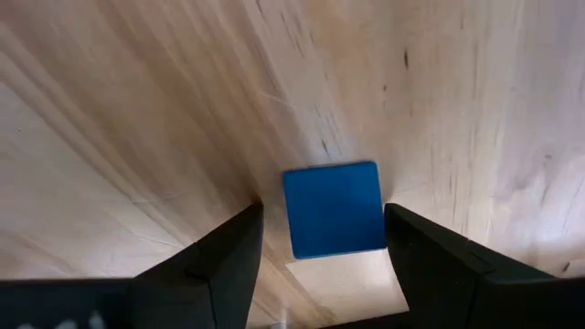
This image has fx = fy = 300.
<question>gripper to the blue block move?? left right up down fwd back
Answer in inches.</question>
<answer>0.0 inches right, 0.5 inches up and 0.3 inches back.</answer>
